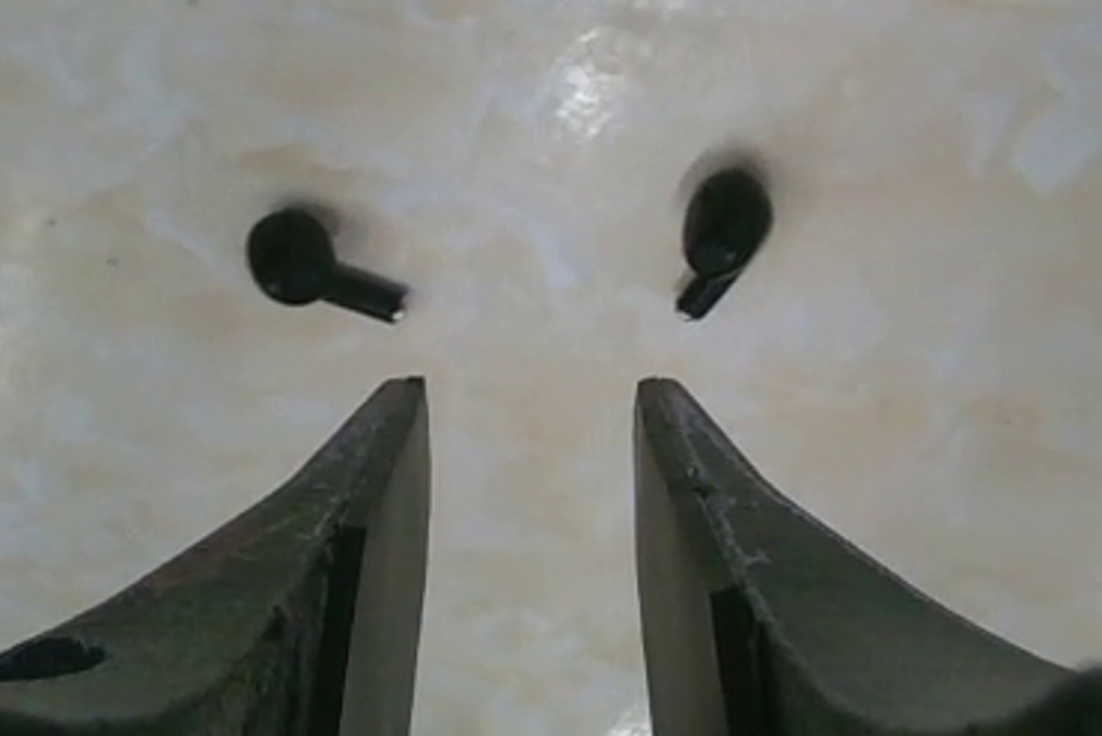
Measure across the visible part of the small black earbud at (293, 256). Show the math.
Physical span ≈ 2.5 cm
Edges: (256, 225), (363, 315)
Apparent span = sqrt((363 - 256)^2 + (315 - 225)^2) = 140 px
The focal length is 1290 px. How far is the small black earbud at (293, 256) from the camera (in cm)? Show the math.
Depth = focal length * physical span / apparent span = 1290 * 2.5 / 140 = 23.0 cm
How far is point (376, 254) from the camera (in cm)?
23.3
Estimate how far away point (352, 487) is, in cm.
10.3
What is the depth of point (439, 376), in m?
0.248
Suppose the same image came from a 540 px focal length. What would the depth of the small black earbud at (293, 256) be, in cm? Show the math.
Depth = focal length * physical span / apparent span = 540 * 2.5 / 140 = 9.6 cm
